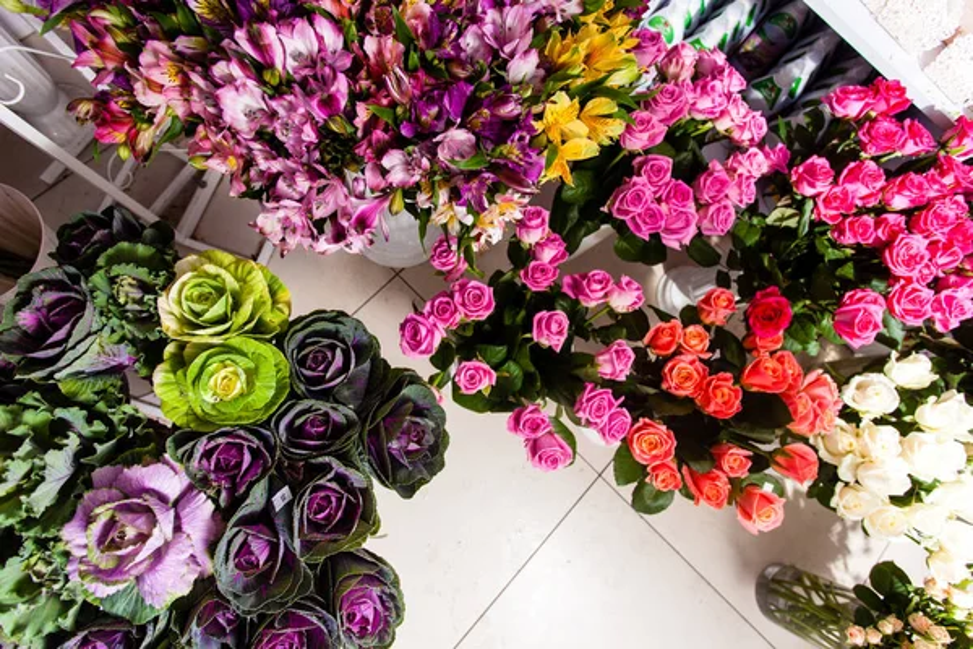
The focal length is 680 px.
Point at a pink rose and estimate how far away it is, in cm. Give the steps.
Location: (860, 317)
Edge pixels: (850, 346), (870, 289)
Span in pixels = √((870 - 850)² + (346 - 289)²) = 60 px
Actual span ≈ 6.2 cm
Distance from the camera = focal length × actual span / span in pixels = 680 × 6.2 / 60 = 70.3 cm
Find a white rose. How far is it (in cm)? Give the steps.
Location: (871, 395)
Edge pixels: (842, 390), (897, 399)
Span in pixels = √((897 - 842)² + (399 - 390)²) = 56 px
Actual span ≈ 6.1 cm
Distance from the camera = focal length × actual span / span in pixels = 680 × 6.1 / 56 = 74.1 cm
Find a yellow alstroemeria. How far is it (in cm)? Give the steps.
Location: (570, 156)
Edge pixels: (542, 179), (592, 141)
Span in pixels = √((592 - 542)² + (179 - 141)²) = 63 px
Actual span ≈ 5.0 cm
Distance from the camera = focal length × actual span / span in pixels = 680 × 5.0 / 63 = 54.0 cm
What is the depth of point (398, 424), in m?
0.560
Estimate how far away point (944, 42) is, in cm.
72.3
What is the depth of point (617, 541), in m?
0.989
